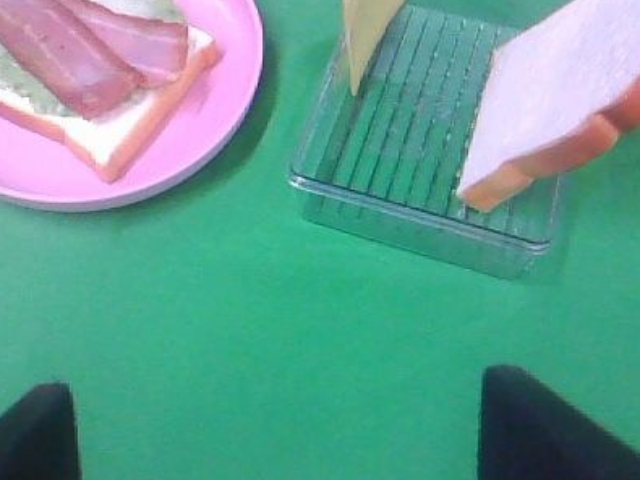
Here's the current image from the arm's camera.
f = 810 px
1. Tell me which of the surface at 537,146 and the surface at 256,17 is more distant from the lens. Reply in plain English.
The surface at 256,17 is deeper.
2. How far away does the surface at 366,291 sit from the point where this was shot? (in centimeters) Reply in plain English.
Roughly 42.2 centimetres from the viewpoint.
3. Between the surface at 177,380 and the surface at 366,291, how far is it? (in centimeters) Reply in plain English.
10.7 centimetres
